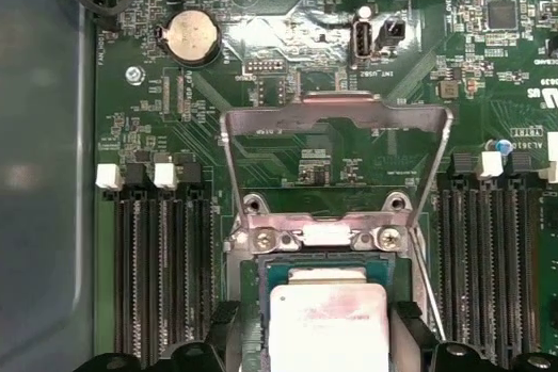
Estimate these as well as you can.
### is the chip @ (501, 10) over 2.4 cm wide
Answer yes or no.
no

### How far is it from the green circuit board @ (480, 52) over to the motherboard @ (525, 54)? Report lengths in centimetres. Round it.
~2 cm

